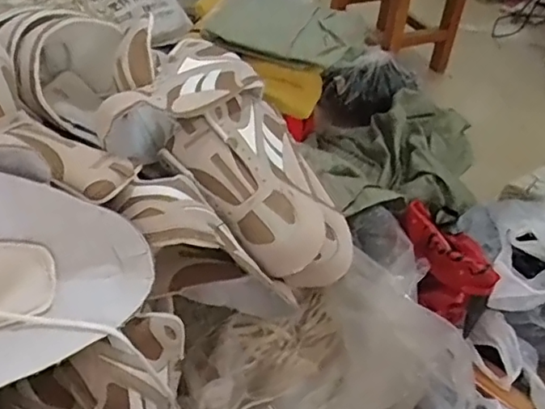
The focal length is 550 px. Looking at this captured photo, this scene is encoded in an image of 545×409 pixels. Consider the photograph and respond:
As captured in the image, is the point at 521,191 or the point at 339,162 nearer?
the point at 339,162

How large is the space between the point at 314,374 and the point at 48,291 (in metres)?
0.345

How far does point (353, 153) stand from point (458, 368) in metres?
0.600

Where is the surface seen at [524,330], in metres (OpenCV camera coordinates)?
(0.355, 0.178, 0.775)

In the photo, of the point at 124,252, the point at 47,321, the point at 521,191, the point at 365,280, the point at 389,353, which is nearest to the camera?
the point at 47,321

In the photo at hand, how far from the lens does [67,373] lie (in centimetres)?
48.9

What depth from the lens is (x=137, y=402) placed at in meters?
0.518

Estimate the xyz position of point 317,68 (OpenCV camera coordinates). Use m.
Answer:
(0.077, -0.234, 0.944)

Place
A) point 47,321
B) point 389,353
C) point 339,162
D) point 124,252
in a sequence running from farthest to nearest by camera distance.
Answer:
1. point 339,162
2. point 389,353
3. point 124,252
4. point 47,321

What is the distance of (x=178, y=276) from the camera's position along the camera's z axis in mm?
601

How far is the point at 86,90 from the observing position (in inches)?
29.21

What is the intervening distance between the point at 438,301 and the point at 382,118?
0.490 metres

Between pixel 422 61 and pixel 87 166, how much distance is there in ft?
3.994

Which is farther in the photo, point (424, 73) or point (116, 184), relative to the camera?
point (424, 73)

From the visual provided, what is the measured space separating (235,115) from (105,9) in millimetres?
724

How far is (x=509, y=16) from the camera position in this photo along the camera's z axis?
1705 millimetres

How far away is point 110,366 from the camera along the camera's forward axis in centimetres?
50.0

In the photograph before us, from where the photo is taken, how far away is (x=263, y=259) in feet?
1.979

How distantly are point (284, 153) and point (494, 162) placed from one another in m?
1.120

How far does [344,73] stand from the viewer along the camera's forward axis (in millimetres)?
1262

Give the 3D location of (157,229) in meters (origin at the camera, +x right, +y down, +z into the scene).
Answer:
(-0.112, 0.024, 0.532)

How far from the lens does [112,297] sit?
0.502 m

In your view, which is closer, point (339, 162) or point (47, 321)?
point (47, 321)
